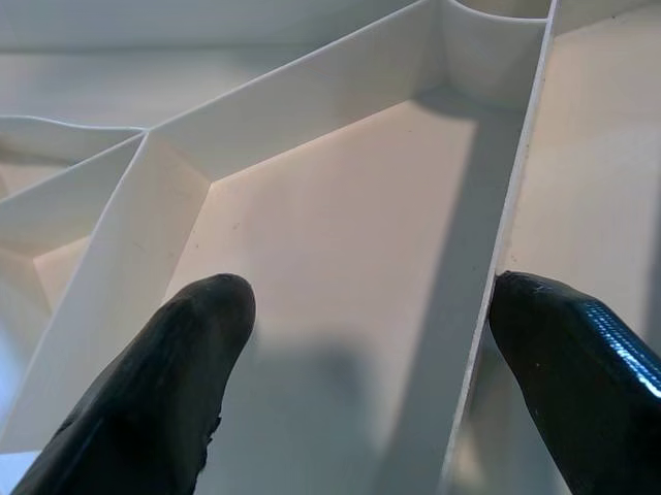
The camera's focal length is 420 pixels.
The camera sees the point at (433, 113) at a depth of 139 millimeters.
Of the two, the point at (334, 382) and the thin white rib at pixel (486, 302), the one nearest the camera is the thin white rib at pixel (486, 302).
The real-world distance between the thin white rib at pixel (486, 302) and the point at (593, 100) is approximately 75 millimeters.
